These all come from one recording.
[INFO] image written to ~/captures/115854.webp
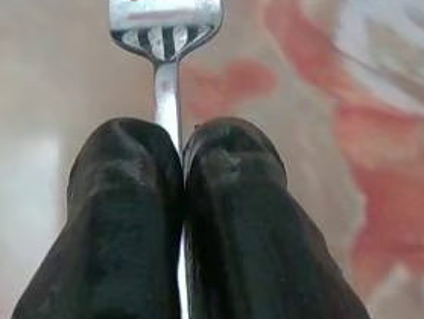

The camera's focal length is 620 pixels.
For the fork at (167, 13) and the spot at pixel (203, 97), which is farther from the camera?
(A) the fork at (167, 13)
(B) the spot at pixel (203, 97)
(B) the spot at pixel (203, 97)
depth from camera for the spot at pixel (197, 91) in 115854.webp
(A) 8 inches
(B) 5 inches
(A) 8 inches
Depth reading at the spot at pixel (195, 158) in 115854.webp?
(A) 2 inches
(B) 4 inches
(B) 4 inches
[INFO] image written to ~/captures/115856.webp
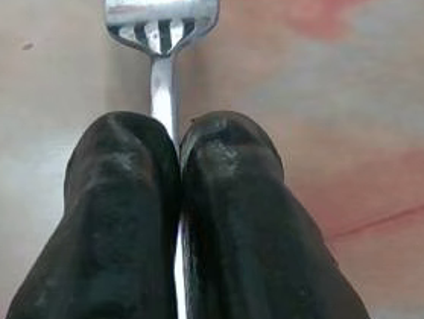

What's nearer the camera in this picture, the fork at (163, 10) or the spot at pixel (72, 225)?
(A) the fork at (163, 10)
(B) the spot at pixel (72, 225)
(B) the spot at pixel (72, 225)
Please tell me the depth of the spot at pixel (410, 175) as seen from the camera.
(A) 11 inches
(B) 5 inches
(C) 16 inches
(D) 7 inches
(B) 5 inches
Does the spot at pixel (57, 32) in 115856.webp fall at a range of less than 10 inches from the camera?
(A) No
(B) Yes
(B) Yes
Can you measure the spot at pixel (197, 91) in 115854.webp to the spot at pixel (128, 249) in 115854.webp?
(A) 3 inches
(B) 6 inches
(B) 6 inches
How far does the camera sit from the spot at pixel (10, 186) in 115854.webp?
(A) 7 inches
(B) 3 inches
(A) 7 inches
